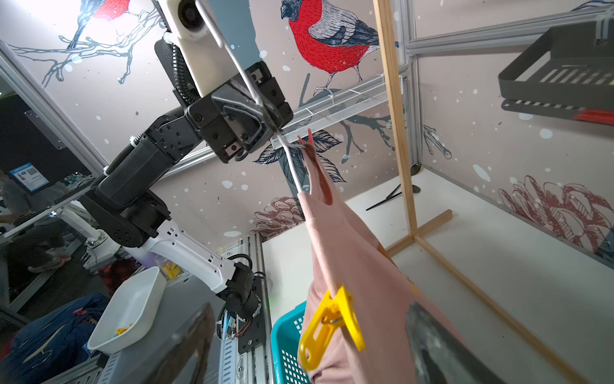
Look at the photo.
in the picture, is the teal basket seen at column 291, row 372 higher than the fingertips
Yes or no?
No

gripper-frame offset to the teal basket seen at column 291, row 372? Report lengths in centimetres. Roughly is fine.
3 cm to the left, 38 cm down and 16 cm forward

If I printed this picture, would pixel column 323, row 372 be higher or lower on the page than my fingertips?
Lower

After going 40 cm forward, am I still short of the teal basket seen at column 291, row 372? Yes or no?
No

